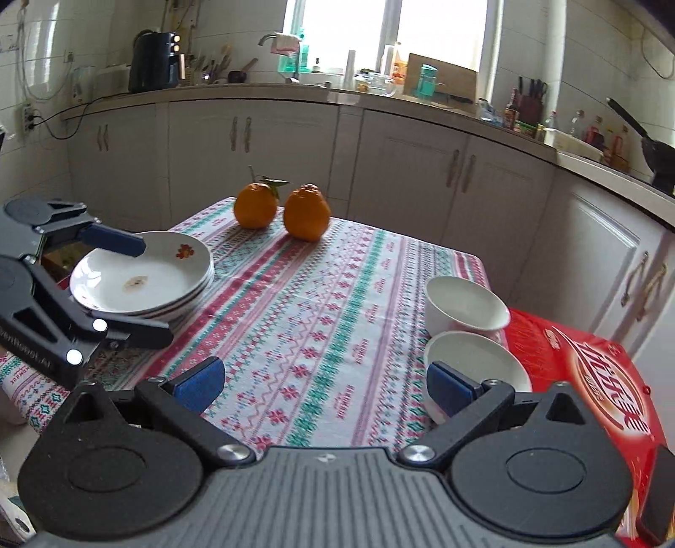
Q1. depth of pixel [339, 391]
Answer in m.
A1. 0.278

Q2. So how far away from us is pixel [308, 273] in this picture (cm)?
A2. 44.2

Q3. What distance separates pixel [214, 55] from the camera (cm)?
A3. 129.4

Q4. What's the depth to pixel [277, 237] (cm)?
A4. 52.9

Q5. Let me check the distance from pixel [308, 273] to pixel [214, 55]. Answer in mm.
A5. 1639

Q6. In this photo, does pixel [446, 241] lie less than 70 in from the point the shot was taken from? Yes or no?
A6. yes

